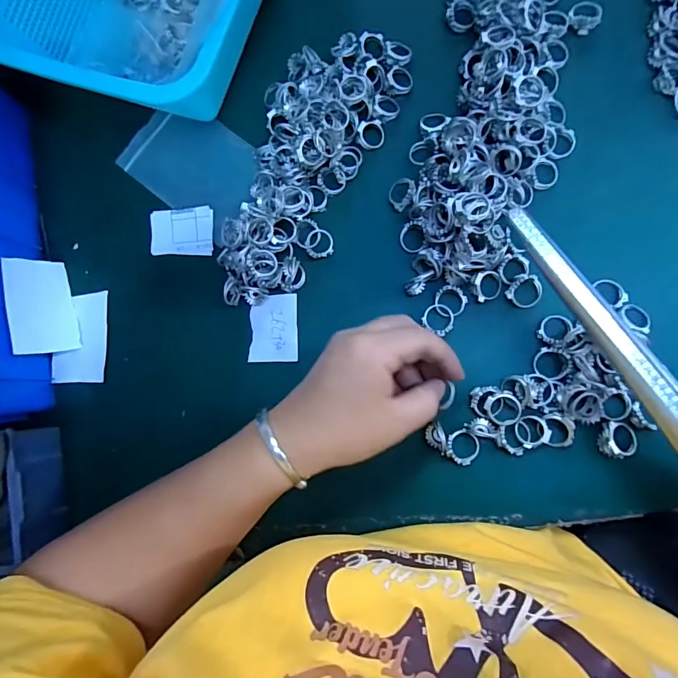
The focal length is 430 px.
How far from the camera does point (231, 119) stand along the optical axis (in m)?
0.347

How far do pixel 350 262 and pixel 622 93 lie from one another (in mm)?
230

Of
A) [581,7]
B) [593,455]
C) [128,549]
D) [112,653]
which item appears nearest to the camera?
[112,653]

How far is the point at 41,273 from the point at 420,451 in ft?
1.072

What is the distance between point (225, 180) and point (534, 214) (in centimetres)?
23.6

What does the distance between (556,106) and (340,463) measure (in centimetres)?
29.5

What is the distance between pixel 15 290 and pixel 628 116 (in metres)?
0.471

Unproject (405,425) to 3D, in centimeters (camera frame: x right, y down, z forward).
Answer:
(3.8, 5.0, 24.6)

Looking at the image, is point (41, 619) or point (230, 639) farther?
point (41, 619)

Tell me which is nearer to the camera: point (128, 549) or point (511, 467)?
point (128, 549)

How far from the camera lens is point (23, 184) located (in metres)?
0.351

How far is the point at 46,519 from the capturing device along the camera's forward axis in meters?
0.309

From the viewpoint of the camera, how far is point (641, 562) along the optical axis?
0.318 metres

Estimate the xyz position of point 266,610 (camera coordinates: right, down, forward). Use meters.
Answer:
(-0.030, 0.112, 0.176)

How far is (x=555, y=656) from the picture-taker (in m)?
0.167

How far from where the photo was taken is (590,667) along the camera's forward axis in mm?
165

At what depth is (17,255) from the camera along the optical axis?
13.15 inches

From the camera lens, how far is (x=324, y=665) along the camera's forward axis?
0.504 ft

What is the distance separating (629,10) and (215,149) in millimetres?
327

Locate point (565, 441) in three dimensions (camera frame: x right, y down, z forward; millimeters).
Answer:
(150, 68, 282)

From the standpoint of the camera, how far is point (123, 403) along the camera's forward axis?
342 millimetres

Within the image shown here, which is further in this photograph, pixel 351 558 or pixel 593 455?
pixel 593 455

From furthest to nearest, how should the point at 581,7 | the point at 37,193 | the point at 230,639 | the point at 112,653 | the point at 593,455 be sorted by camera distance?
the point at 37,193 → the point at 581,7 → the point at 593,455 → the point at 112,653 → the point at 230,639
